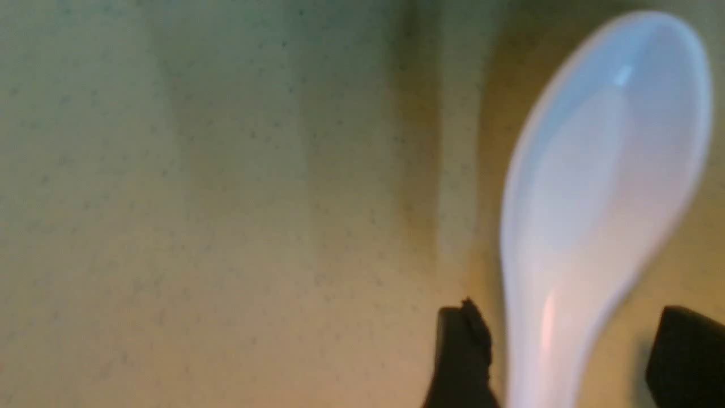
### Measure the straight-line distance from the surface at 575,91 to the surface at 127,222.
113mm.

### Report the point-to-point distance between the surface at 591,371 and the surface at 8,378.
153mm.

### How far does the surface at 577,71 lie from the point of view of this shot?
129mm.

